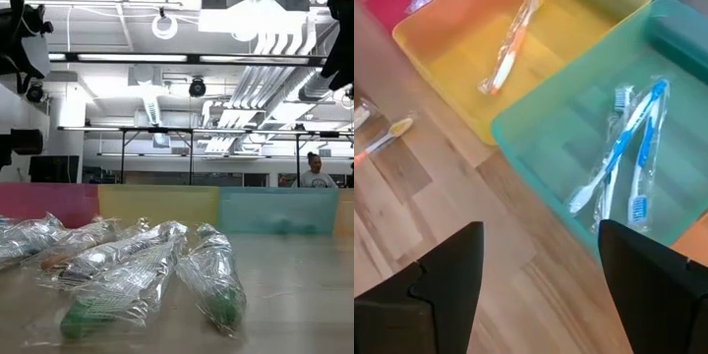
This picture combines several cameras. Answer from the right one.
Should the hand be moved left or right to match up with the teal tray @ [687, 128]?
right
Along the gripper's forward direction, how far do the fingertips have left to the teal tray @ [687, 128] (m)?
0.251
